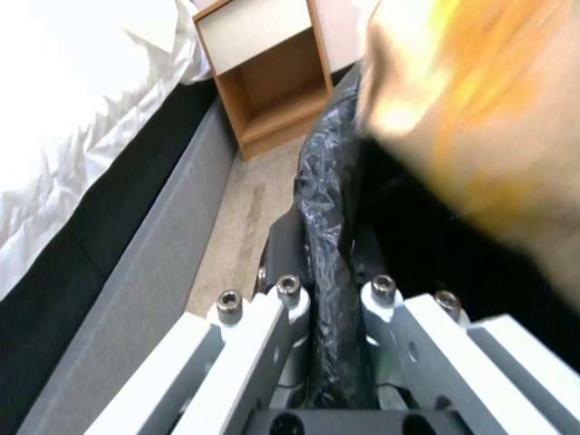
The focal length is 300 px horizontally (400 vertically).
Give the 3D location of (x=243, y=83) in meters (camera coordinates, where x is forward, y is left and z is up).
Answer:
(1.333, 0.204, 0.450)

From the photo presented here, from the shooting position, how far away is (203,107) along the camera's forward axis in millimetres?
1159

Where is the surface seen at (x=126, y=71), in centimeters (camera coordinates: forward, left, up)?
(68.1, 37.7, 25.2)

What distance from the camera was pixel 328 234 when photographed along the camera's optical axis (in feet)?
0.325

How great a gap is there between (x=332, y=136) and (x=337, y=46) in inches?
51.74

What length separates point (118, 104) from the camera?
63.7cm

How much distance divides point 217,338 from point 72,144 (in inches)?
22.42

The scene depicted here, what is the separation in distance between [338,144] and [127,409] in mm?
90

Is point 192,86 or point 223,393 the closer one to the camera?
point 223,393

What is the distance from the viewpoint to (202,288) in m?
0.786

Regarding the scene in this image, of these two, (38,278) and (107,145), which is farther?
(107,145)

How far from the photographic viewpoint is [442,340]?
69mm

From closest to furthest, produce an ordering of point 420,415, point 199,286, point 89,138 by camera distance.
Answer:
point 420,415 < point 89,138 < point 199,286

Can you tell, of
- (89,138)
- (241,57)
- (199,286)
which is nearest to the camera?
(89,138)

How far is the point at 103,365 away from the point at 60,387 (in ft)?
0.232

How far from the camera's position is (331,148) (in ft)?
0.372

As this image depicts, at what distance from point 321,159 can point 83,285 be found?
590 millimetres

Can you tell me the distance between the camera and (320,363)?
8.9 cm

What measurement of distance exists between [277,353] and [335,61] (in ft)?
4.516

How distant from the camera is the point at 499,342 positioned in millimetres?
70

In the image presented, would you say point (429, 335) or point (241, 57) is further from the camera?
point (241, 57)

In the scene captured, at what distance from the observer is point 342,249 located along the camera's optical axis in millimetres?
97

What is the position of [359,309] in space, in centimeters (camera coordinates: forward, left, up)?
(9.1, -2.2, -2.2)
